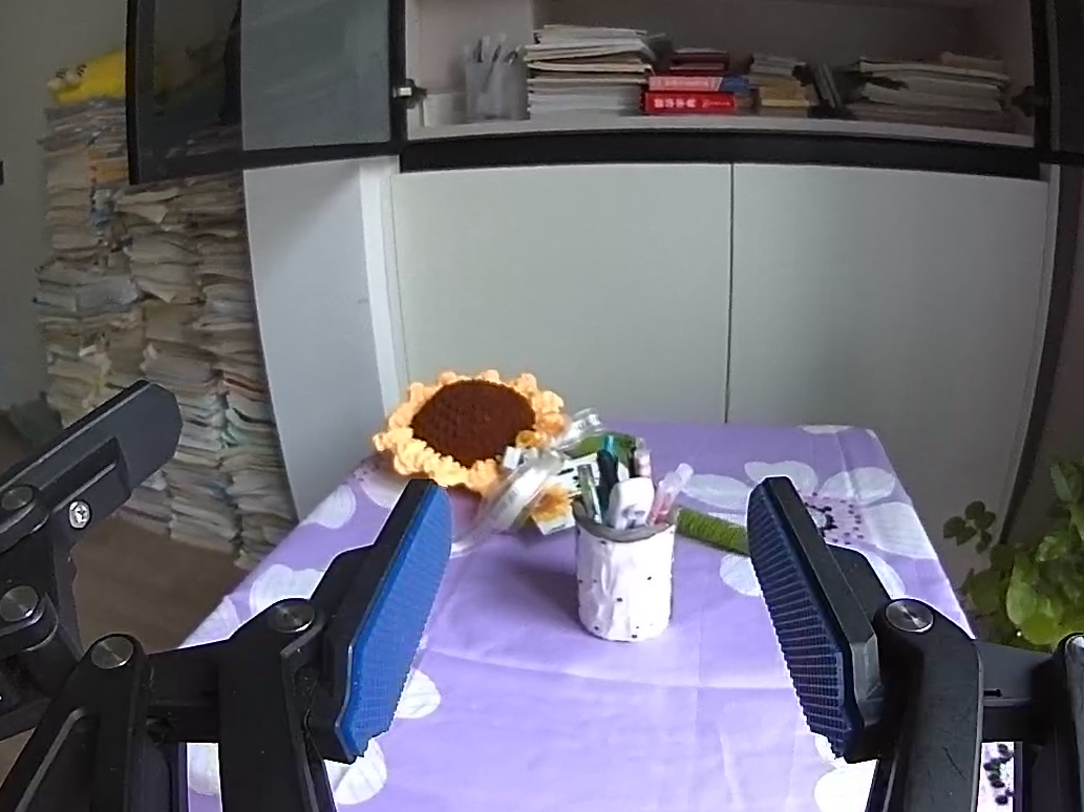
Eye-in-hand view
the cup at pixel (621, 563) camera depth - 40 centimetres
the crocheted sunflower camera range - 63 centimetres
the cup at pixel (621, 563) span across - 6 centimetres
